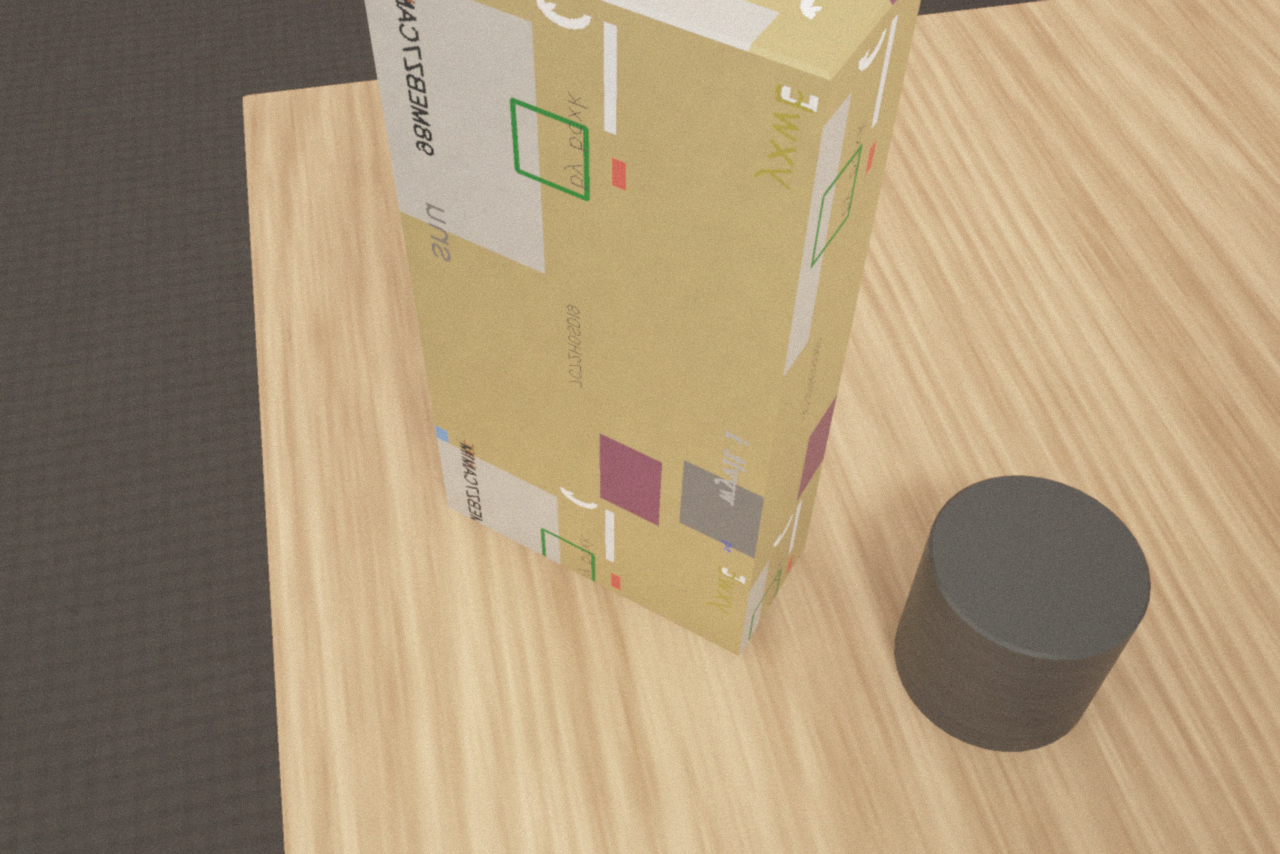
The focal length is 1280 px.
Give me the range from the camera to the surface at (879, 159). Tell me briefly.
The surface at (879, 159) appears at a camera distance of 22.8 centimetres.
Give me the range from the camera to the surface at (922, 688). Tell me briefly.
The surface at (922, 688) appears at a camera distance of 29.6 centimetres.
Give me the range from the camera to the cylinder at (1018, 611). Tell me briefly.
The cylinder at (1018, 611) appears at a camera distance of 26.8 centimetres.
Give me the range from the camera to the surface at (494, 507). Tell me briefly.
The surface at (494, 507) appears at a camera distance of 32.3 centimetres.
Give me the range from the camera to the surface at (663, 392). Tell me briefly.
The surface at (663, 392) appears at a camera distance of 25.3 centimetres.
